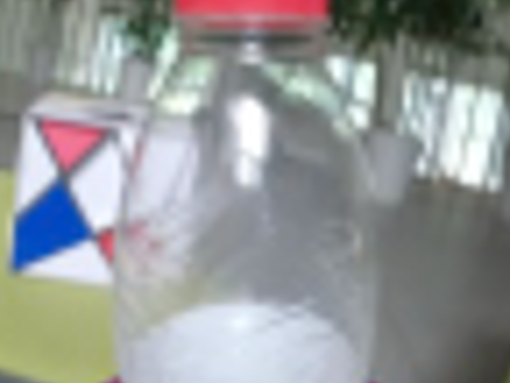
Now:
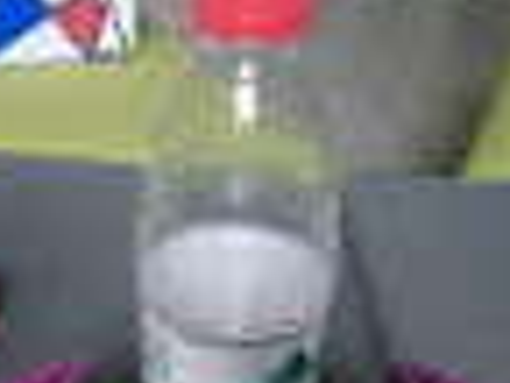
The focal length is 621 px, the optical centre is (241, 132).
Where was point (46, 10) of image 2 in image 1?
[88, 232]
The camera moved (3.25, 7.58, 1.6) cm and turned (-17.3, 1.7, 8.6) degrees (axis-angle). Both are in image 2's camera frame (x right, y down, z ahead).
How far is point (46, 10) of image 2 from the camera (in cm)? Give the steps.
In image 1: (88, 232)
Lens distortion: too large to triangulate
Depth ≈ 73.6 cm
